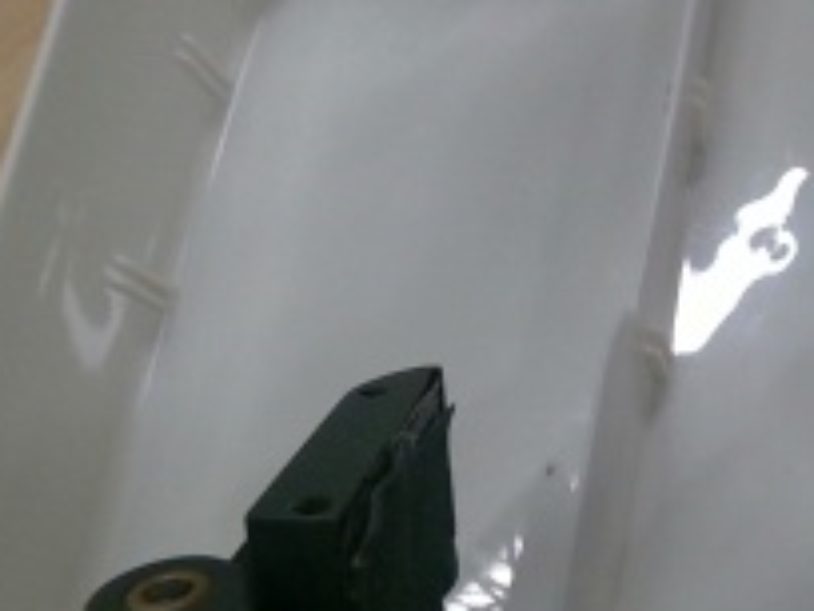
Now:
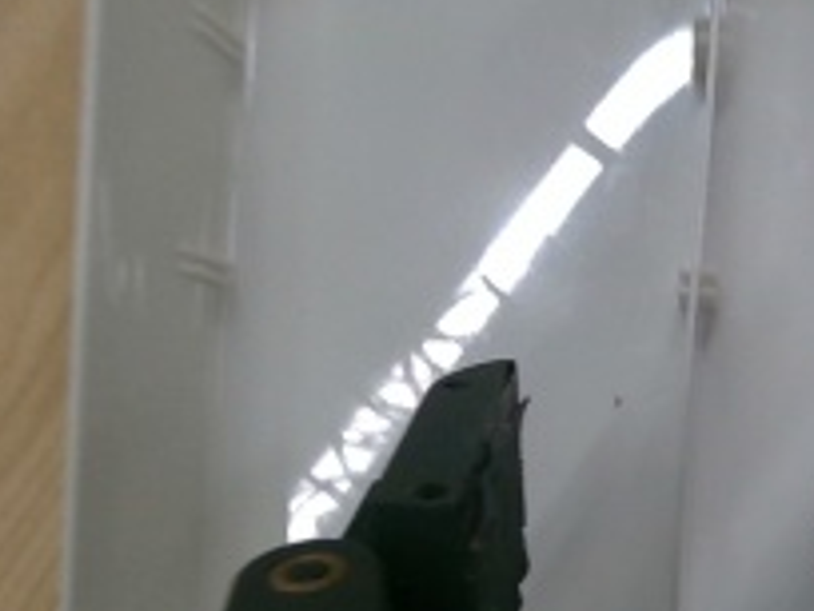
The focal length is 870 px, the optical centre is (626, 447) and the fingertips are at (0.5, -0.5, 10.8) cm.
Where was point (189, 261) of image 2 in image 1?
[130, 279]
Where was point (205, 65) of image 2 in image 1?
[184, 95]
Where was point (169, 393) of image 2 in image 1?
[74, 404]
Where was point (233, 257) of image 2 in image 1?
[179, 283]
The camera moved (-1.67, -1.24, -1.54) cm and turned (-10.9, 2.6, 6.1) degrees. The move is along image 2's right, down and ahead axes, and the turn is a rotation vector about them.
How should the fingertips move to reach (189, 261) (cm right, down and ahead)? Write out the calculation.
Same point in image 1: (130, 279)
Lens distortion: small
Without the rotation = (130, 279) rotated by (10.9, -2.6, -6.1) degrees = (23, 153)
Shift in x = 23 − 189 = -166 px
Pixels from centre = 23 − 626 = -603 px
Depth = (focal length × move right − pixels from centre × move ahead) / shift = (870 × (-1.67) − (-603) × (-1.54)) / (-166) = (-1452.9 − 928.62) / (-166) = -2381.52 / (-166) = 14.3 cm
Right of the camera = (x − centre x) × depth / focal length = (189 − 626) × 14.3 / 870 = -7.2 cm
Down from the camera = (y − centre y) × depth / focal length = (261 − 447) × 14.3 / 870 = -3.1 cm
From the fingertips = (right, down, depth) − fingertips = (-7.2, -3.1, 14.3) − (0.5, -0.5, 10.8) = (-7.7, -2.6, 3.5) cm
Between the fingers? no
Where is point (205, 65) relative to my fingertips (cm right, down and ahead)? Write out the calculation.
Same point in image 1: (184, 95)
Lens distortion: small
Without the rotation = (184, 95) rotated by (10.9, -2.6, -6.1) degrees = (36, -69)
Shift in x = 36 − 205 = -169 px
Pixels from centre = 36 − 626 = -590 px
Depth = (focal length × move right − pixels from centre × move ahead) / shift = (870 × (-1.67) − (-590) × (-1.54)) / (-169) = (-1452.9 − 908.6) / (-169) = -2361.5 / (-169) = 14.0 cm
Right of the camera = (x − centre x) × depth / focal length = (205 − 626) × 14.0 / 870 = -6.8 cm
Down from the camera = (y − centre y) × depth / focal length = (65 − 447) × 14.0 / 870 = -6.1 cm
From the fingertips = (right, down, depth) − fingertips = (-6.8, -6.1, 14.0) − (0.5, -0.5, 10.8) = (-7.3, -5.6, 3.2) cm
Between the fingers? no
